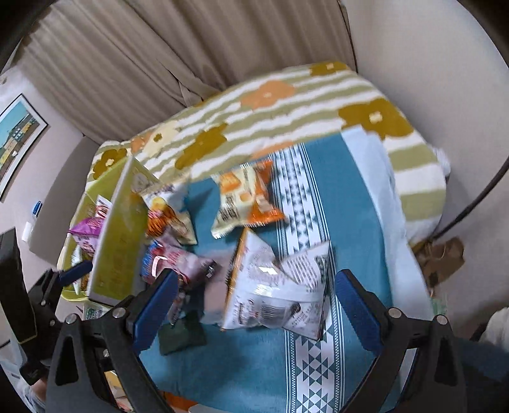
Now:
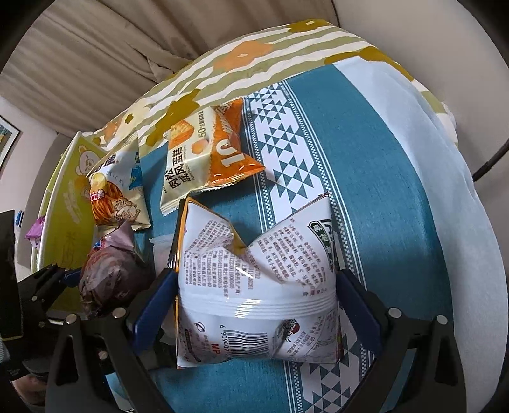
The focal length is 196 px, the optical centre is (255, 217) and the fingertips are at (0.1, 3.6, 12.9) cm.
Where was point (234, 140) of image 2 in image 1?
[266, 194]
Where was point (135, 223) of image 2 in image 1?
[185, 239]
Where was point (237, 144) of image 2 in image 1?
[267, 196]
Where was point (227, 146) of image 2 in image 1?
[263, 199]
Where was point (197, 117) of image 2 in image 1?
[242, 174]
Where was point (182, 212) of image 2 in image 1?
[241, 238]
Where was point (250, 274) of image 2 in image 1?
[283, 278]
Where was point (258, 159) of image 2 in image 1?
[279, 207]
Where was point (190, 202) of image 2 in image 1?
[249, 233]
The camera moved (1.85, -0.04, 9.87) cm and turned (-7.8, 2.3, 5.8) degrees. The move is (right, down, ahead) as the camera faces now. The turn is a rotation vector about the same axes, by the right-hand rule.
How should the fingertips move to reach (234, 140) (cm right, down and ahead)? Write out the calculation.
Match in image 1: (266, 194)
Lens distortion: too large to triangulate
Depth by eye ≈ 16.3 cm
Right of the camera ≈ -1.9 cm
Down from the camera ≈ -6.8 cm
From the fingertips = (right, down, depth) − fingertips = (-1.9, -6.8, 16.3) − (0.1, 3.6, 12.9) = (-2.0, -10.4, 3.4) cm
Between the fingers? no
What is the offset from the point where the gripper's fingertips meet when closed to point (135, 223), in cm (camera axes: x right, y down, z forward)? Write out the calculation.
Match in image 1: (185, 239)
Lens distortion: too large to triangulate
Depth by eye ≈ 20.7 cm
Right of the camera ≈ -14.6 cm
Down from the camera ≈ 0.8 cm
From the fingertips = (right, down, depth) − fingertips = (-14.6, 0.8, 20.7) − (0.1, 3.6, 12.9) = (-14.7, -2.8, 7.8) cm
Between the fingers? no
